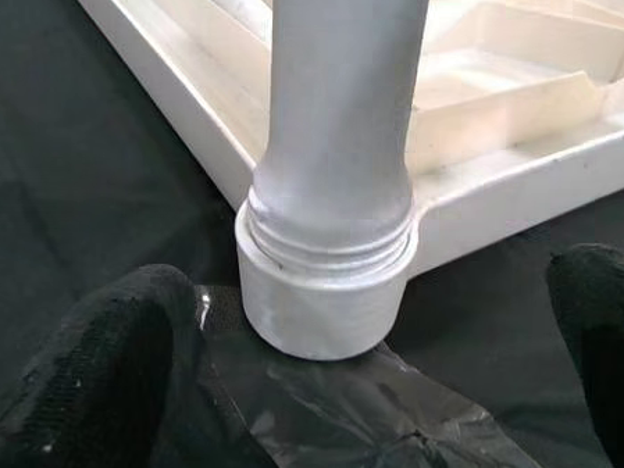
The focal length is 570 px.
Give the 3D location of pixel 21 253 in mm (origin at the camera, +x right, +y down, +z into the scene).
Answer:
(-104, 7, 206)

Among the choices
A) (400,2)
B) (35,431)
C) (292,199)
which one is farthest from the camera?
(292,199)

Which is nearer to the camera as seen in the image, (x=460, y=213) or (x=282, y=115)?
(x=282, y=115)

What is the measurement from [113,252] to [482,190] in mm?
131

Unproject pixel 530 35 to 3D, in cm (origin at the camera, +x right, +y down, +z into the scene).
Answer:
(14.2, -12.9, 35.8)

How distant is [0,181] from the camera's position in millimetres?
239

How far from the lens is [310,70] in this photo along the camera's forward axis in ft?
0.39

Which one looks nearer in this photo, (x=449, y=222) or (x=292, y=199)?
(x=292, y=199)

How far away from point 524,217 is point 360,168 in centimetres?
10.6

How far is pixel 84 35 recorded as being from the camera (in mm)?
356

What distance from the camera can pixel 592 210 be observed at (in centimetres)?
24.2

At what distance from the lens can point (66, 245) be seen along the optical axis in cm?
21.0

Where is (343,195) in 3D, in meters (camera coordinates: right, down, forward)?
(0.008, -0.009, 0.136)

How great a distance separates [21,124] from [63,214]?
0.08m

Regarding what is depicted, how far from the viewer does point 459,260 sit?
0.21 metres

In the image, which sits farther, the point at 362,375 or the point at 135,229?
the point at 135,229

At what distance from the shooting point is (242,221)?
0.519 feet

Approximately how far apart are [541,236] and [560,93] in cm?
8.4

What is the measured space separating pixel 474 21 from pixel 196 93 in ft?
0.76

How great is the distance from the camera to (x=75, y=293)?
7.55 inches

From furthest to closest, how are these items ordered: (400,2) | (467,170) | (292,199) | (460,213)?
(467,170), (460,213), (292,199), (400,2)

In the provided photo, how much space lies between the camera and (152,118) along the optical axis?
0.28 meters
